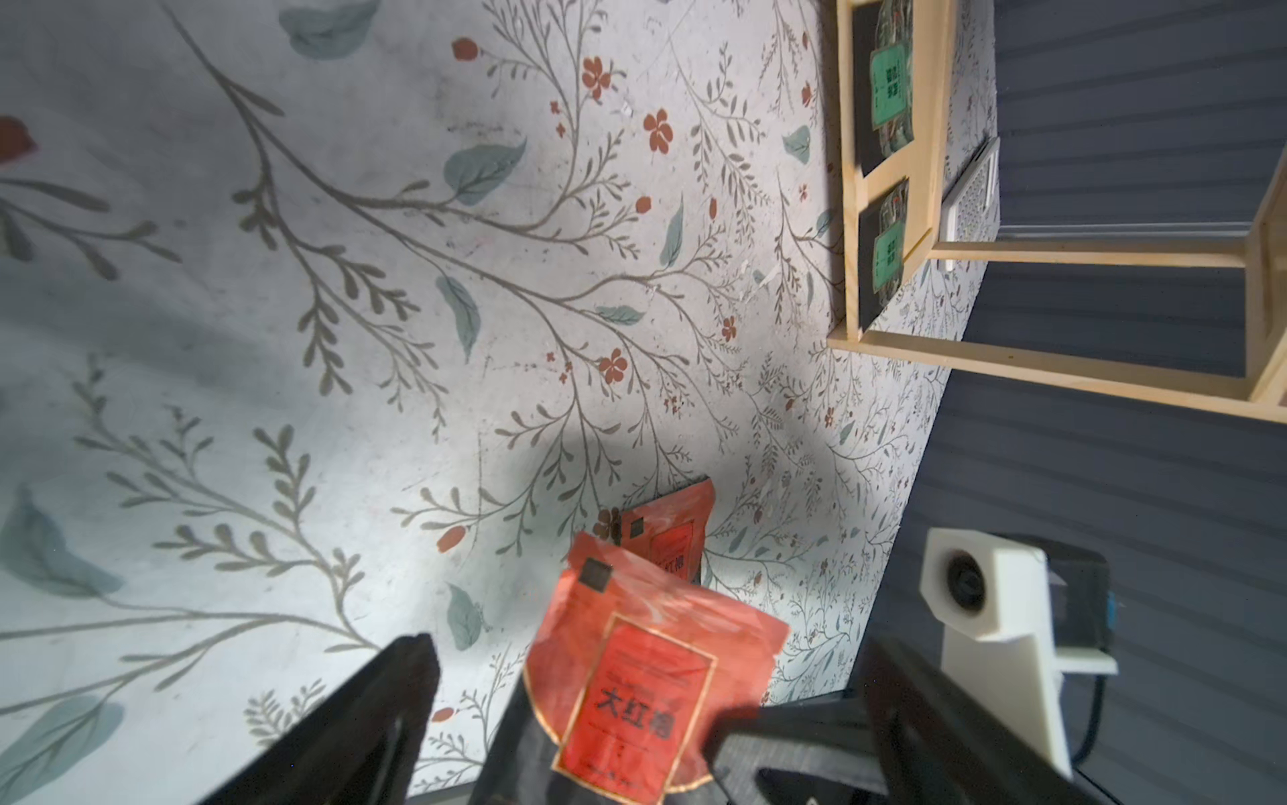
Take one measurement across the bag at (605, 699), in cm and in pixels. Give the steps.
Actual span ≈ 6.5 cm
Edge pixels: (524, 667), (705, 739)
Apparent span = √((705 − 524)² + (739 − 667)²) = 195 px
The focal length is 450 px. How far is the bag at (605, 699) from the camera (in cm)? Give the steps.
Depth = focal length × actual span / apparent span = 450 × 6.5 / 195 = 15.0 cm
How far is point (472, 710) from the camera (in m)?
0.187
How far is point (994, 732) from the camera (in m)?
0.066
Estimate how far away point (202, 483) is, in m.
0.114
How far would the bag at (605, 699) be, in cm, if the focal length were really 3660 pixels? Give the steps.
Depth = focal length × actual span / apparent span = 3660 × 6.5 / 195 = 122.0 cm
